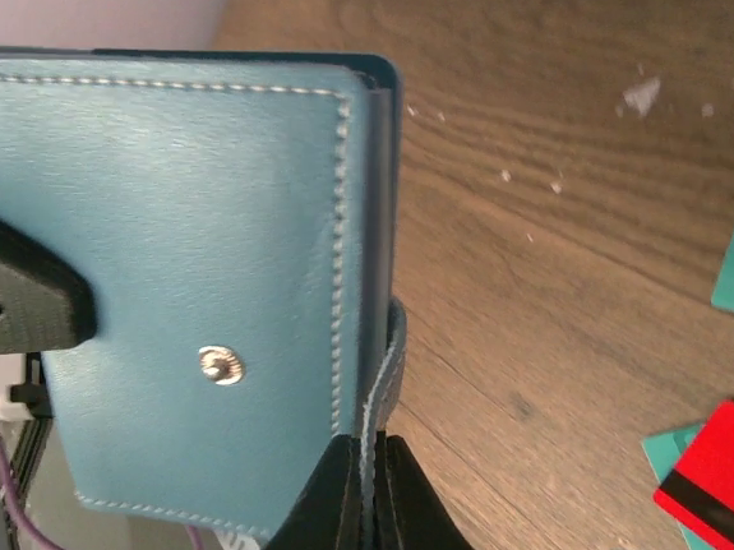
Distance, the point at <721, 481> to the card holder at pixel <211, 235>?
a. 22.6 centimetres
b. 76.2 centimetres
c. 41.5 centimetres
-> a
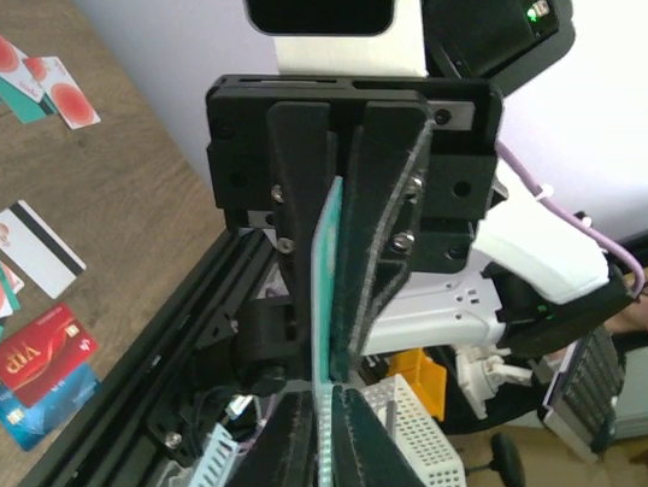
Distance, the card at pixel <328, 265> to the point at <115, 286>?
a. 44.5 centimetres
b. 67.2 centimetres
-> a
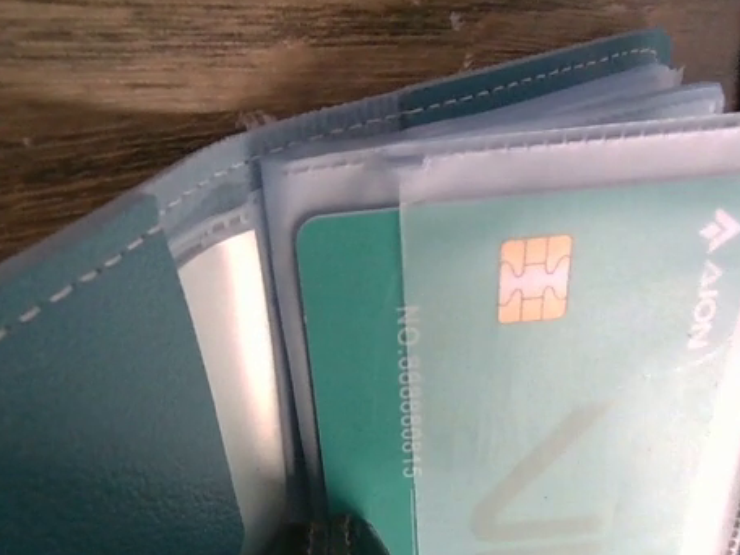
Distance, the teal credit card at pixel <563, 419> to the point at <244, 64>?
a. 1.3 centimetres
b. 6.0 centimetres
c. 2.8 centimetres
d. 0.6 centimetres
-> b
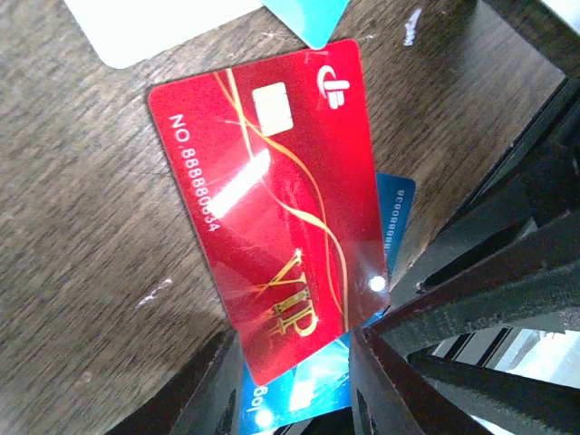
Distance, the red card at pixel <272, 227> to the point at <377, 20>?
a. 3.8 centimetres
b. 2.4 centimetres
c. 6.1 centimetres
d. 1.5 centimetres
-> c
